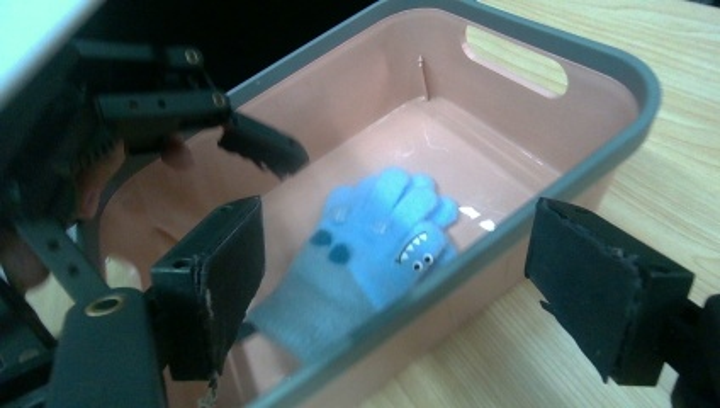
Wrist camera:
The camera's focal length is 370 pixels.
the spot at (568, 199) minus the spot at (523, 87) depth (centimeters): -8.1
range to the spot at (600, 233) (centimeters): 7.5
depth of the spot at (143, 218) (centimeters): 25.2
